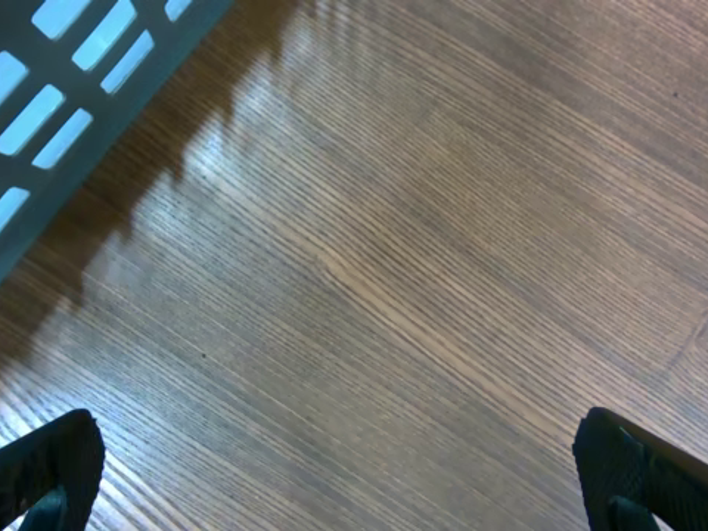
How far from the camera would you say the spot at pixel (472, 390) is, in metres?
About 0.220 metres.
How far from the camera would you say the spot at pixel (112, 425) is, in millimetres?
About 214 millimetres.
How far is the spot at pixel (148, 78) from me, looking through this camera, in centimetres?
About 20.4 centimetres.
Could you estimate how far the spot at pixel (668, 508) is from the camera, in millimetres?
About 71 millimetres.
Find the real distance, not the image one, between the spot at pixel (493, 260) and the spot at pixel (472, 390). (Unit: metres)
About 0.061 metres.
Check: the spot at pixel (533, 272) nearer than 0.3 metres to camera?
Yes.
